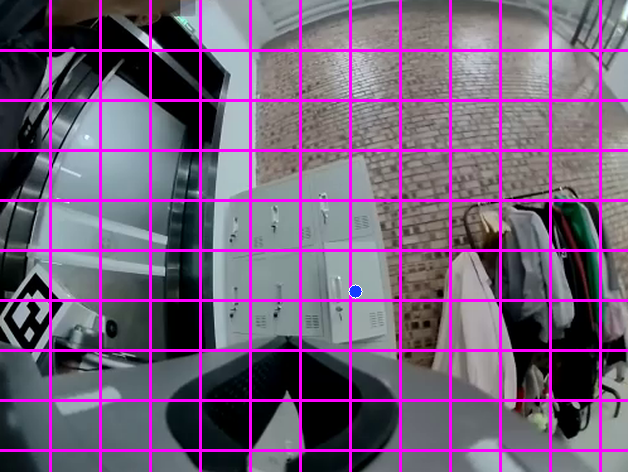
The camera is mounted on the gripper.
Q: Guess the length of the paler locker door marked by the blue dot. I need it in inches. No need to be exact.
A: 16 inches
